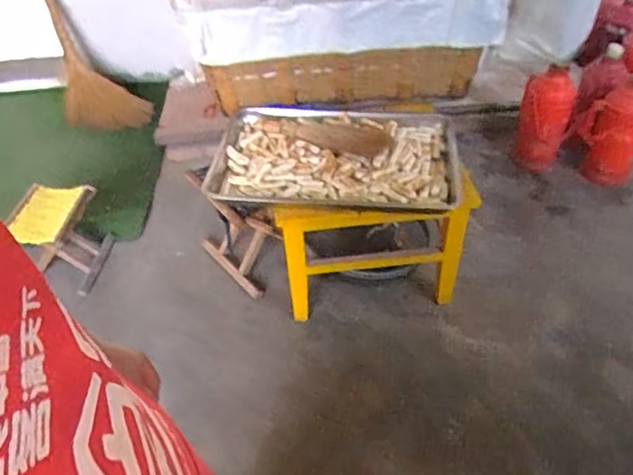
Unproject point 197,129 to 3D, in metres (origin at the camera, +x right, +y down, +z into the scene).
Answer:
(-0.457, -0.415, 2.086)

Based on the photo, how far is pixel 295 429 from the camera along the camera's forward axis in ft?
4.54

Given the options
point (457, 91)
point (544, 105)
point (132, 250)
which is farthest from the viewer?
point (544, 105)

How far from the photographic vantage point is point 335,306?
1595mm

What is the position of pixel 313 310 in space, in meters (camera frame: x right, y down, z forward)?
(-0.007, 0.215, 1.592)

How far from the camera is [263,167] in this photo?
134.1 cm

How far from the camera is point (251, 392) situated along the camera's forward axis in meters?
1.48

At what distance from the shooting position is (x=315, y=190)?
127.6cm

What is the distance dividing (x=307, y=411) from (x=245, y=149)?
70.0cm

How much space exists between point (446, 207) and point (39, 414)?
109.4 cm

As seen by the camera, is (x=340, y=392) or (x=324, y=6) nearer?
(x=324, y=6)

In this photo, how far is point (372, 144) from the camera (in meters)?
1.40

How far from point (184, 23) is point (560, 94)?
4.696 ft

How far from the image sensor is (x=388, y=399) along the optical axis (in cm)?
143.6

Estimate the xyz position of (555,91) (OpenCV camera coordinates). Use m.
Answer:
(0.899, -0.549, 2.036)

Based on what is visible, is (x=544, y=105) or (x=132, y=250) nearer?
(x=132, y=250)

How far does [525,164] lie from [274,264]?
1.18 m

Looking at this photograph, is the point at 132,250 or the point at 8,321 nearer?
the point at 8,321

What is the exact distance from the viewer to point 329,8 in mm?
1262

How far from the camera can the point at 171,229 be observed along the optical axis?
1824 mm

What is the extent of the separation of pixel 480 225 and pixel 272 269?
2.643 feet

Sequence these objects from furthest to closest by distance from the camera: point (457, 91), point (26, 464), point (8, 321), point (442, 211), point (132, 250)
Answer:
point (132, 250)
point (457, 91)
point (442, 211)
point (8, 321)
point (26, 464)

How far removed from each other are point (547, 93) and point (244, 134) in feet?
4.07
